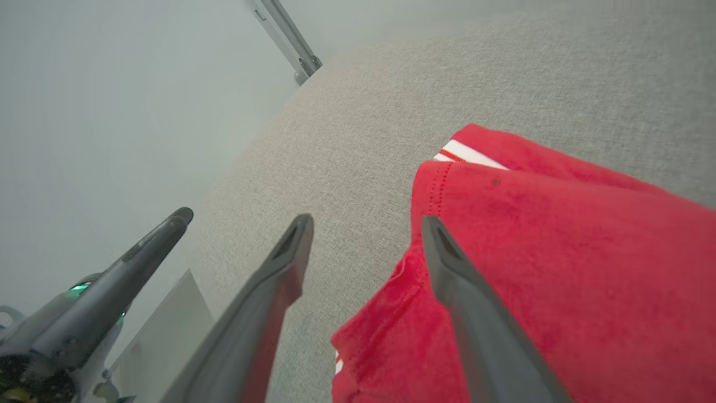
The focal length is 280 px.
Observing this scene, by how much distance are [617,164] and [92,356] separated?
0.992 ft

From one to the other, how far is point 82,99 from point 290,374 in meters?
0.685

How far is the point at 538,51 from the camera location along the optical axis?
24.9 cm

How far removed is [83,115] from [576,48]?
2.638 feet

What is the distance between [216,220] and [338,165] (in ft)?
0.691

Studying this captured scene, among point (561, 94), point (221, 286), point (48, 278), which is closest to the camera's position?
point (561, 94)

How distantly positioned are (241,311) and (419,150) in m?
0.214

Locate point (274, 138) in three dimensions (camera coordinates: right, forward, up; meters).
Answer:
(-0.132, 0.443, 0.101)

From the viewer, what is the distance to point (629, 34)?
21.1 cm

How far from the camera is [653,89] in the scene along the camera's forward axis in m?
0.172

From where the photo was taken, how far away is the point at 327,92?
0.437 meters

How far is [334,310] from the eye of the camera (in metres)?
0.208

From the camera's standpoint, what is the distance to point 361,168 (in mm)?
277

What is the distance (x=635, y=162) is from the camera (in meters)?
0.152

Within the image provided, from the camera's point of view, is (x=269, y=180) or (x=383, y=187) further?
(x=269, y=180)

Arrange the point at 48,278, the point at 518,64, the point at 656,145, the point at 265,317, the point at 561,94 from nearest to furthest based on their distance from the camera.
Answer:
the point at 265,317
the point at 656,145
the point at 561,94
the point at 518,64
the point at 48,278

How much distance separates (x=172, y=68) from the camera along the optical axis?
1.970ft

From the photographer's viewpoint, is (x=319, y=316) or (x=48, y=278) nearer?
(x=319, y=316)

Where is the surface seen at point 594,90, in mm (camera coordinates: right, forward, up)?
(172, 193, 80)

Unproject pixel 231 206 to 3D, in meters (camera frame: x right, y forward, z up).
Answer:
(-0.176, 0.385, -0.007)

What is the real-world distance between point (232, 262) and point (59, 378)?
19.2 cm

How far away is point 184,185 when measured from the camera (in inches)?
26.62

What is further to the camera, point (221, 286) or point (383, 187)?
point (221, 286)
